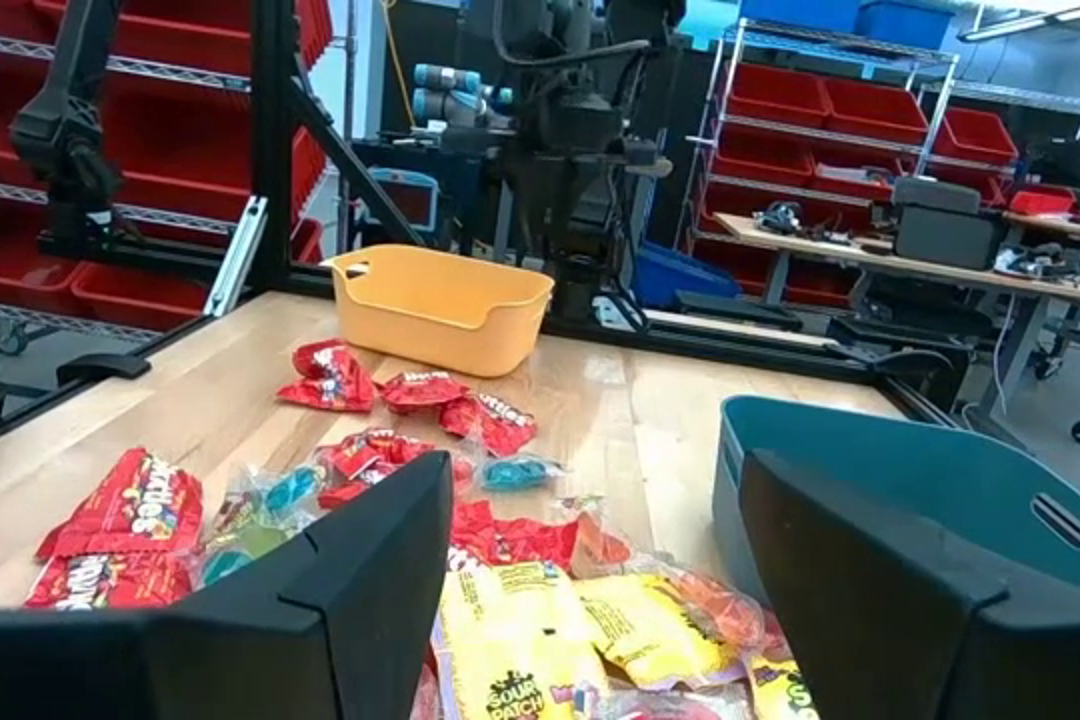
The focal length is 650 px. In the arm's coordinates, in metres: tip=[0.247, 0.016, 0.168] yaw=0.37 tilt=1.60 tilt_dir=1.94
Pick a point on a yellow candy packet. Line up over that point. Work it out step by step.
Yellow candy packet: at (647, 637)
Where the gripper would land: below the image
Gap right in the image ≈ 0.066 m
Gap up in the image ≈ 0.151 m
Image right, in the arm's axes = (cos(yaw), sin(yaw)) = (cos(0.37), sin(0.37)) = (0.932, 0.362)
Image up, in the arm's axes = (-sin(yaw), cos(yaw)) = (-0.362, 0.932)
Move = gap right * image right + gap up * image up = 0.066 * (0.932, 0.362) + 0.151 * (-0.362, 0.932) = (0.007, 0.165) m
Target = tip + move = (0.247, 0.016) + (0.007, 0.165) = (0.254, 0.181) m
Distance to move = sqrt(0.007^2 + 0.165^2) = 0.165 m
Lined up to begin with (within 0.02 m)? 0.165 >= 0.02, so no
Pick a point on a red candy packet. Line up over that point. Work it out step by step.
Red candy packet: at (137, 517)
Where the gripper would land: below the image
Gap right in the image ≈ -0.194 m
Gap up in the image ≈ 0.186 m
Image right, in the arm's axes = (cos(yaw), sin(yaw)) = (cos(0.37), sin(0.37)) = (0.932, 0.362)
Image up, in the arm's axes = (-sin(yaw), cos(yaw)) = (-0.362, 0.932)
Move = gap right * image right + gap up * image up = -0.194 * (0.932, 0.362) + 0.186 * (-0.362, 0.932) = (-0.248, 0.103) m
Target = tip + move = (0.247, 0.016) + (-0.248, 0.103) = (-0.001, 0.119) m
Distance to move = sqrt((-0.248)^2 + 0.103^2) = 0.269 m
Lined up to begin with (within 0.02 m)? 0.269 >= 0.02, so no
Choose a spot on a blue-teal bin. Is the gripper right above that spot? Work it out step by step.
Blue-teal bin: at (955, 477)
Where the gripper would land: below the image
Gap right in the image ≈ 0.297 m
Gap up in the image ≈ 0.296 m
Image right, in the arm's axes = (cos(yaw), sin(yaw)) = (cos(0.37), sin(0.37)) = (0.932, 0.362)
Image up, in the arm's axes = (-sin(yaw), cos(yaw)) = (-0.362, 0.932)
Move = gap right * image right + gap up * image up = 0.297 * (0.932, 0.362) + 0.296 * (-0.362, 0.932) = (0.170, 0.383) m
Target = tip + move = (0.247, 0.016) + (0.170, 0.383) = (0.417, 0.399) m
Distance to move = sqrt(0.170^2 + 0.383^2) = 0.419 m
Lined up (within 0.02 m)? 0.419 >= 0.02, so no
